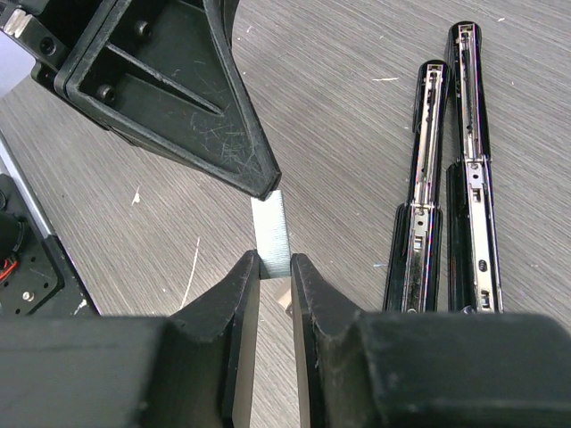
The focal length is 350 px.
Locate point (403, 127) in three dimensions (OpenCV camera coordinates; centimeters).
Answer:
(11.6, -8.6, 33.0)

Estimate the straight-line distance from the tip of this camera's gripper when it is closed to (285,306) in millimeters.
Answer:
160

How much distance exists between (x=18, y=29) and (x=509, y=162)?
0.33m

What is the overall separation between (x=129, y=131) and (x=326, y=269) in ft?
0.70

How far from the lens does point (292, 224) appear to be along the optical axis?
0.33 m

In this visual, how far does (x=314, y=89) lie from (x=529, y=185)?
0.22 m

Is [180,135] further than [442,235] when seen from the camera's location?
No

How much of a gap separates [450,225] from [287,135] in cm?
17.6

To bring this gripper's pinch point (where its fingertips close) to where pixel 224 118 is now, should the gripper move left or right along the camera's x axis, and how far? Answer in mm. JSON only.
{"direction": "left", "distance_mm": 20}

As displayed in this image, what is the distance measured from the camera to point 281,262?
0.13 meters

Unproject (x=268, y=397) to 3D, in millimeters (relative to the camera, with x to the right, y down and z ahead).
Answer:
(-10, 146, 283)

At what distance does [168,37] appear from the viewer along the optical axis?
0.14 meters

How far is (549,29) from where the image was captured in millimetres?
322

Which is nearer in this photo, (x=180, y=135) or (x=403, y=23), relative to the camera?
(x=180, y=135)

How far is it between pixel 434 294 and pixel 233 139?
0.20 metres

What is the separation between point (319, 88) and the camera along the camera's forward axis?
0.37m

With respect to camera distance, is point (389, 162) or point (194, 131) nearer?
point (194, 131)

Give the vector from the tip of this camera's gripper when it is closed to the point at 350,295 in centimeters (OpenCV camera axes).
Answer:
(6.0, 4.7, 14.3)

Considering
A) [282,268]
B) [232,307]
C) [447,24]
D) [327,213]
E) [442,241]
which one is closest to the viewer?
[232,307]

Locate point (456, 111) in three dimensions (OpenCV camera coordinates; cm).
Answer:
(15.1, -9.1, 29.8)

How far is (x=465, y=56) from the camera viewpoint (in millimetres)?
306

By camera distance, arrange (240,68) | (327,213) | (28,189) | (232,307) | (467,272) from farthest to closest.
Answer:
1. (28,189)
2. (240,68)
3. (327,213)
4. (467,272)
5. (232,307)

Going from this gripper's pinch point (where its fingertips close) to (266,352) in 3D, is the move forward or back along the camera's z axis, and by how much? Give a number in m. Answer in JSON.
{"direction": "forward", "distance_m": 0.146}

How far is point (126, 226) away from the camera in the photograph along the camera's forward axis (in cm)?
37.8

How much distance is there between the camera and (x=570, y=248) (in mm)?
261

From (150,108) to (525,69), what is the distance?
1.117ft

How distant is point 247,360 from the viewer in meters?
0.09
